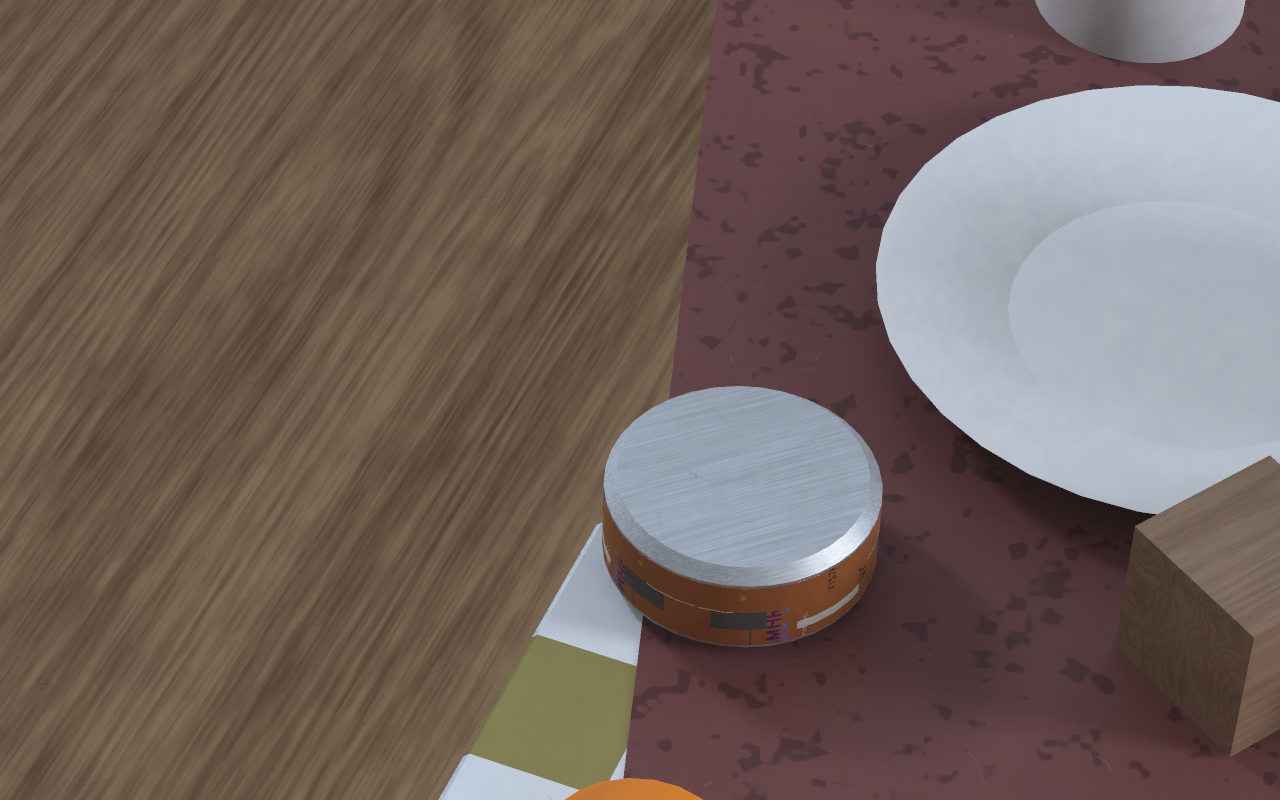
Operator: Determine whether point 233,118 is positioned at a distance of less than 1m from the camera. (Y/N)
Robot: N.
Operator: Please give distance of the can at 741,516 from the cube at 1211,606. (Unit: metres)
Robot: 0.14
Operator: Depth-wise, point 1042,412 or point 79,583: which comes first?
Robot: point 1042,412
Operator: What is the depth separation between the can at 741,516 and point 331,703, the farther of the two, in metres?
Robot: 1.11
